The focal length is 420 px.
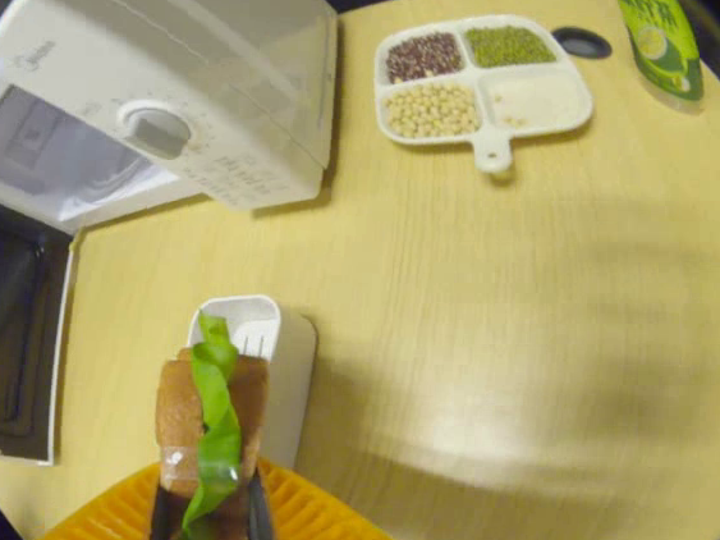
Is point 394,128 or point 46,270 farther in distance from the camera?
point 46,270

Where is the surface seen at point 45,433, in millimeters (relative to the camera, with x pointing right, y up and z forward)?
(-314, -200, 300)

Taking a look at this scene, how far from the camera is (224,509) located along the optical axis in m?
0.10

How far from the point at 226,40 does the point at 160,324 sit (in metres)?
0.27

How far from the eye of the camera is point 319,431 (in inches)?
8.71

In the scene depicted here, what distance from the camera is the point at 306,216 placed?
296 mm

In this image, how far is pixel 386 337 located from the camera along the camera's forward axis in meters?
0.23

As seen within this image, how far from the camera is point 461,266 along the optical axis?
23.0cm

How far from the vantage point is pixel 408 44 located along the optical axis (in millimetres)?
309

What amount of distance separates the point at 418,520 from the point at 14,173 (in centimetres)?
55.8

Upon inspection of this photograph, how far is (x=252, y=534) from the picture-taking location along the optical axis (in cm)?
8.5

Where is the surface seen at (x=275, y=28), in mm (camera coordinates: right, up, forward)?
(-40, 204, 253)

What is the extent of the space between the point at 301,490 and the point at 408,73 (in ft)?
1.04

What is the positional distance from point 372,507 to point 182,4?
330 mm

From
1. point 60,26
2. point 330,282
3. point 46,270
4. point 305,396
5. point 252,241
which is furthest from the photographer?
point 46,270

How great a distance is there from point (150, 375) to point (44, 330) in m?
0.20

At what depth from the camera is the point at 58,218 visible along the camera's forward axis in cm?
43.3

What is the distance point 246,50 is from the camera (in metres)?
0.22

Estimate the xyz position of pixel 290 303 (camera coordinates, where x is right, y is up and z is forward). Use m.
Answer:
(-0.046, -0.026, 0.270)

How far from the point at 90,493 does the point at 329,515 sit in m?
0.33

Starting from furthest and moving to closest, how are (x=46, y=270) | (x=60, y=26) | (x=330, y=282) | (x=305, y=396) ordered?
(x=46, y=270) → (x=330, y=282) → (x=305, y=396) → (x=60, y=26)

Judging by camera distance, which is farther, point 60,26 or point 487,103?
point 487,103

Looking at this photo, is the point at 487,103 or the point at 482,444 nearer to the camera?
the point at 482,444
